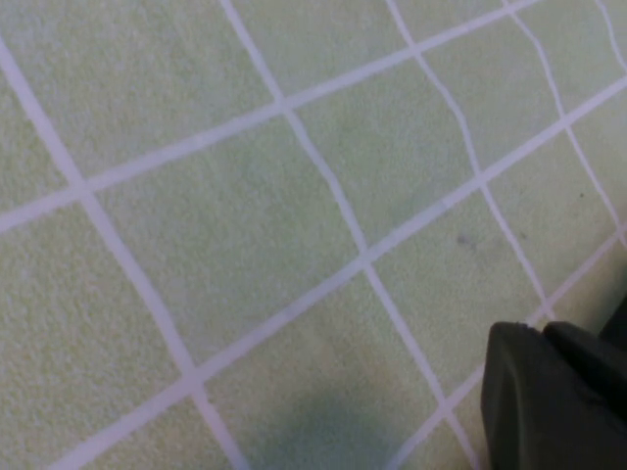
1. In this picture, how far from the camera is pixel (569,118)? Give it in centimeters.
around 18.7 cm
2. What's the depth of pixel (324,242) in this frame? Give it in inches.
around 5.1 in
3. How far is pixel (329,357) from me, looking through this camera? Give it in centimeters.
around 12.4 cm
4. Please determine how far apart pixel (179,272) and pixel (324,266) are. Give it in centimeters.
around 3.2 cm
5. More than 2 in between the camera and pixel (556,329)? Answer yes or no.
yes
